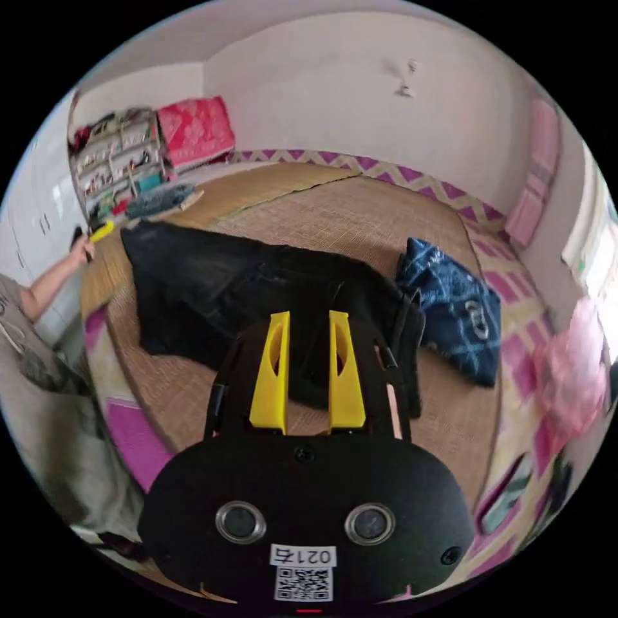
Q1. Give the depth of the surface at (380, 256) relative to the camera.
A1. 27 inches

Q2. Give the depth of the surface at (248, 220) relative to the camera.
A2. 32 inches

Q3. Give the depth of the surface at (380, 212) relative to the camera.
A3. 39 inches

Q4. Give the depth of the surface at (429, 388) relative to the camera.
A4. 14 inches

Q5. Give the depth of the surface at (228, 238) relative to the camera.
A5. 24 inches

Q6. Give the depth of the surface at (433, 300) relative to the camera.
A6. 17 inches

